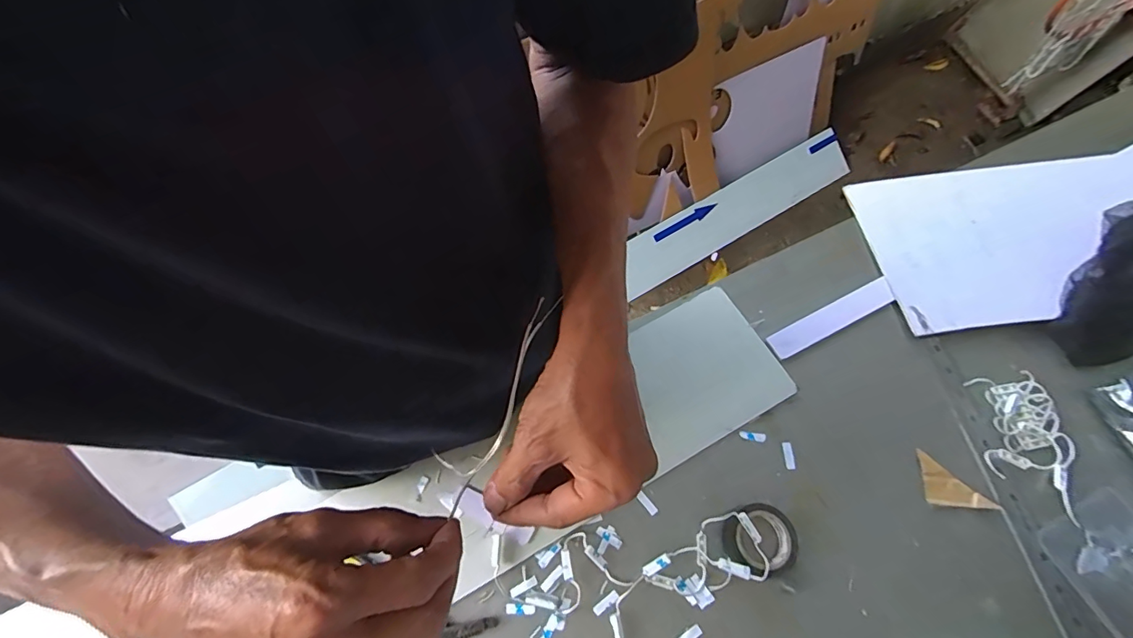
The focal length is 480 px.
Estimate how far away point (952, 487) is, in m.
0.454
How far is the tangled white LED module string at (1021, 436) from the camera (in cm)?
46.7
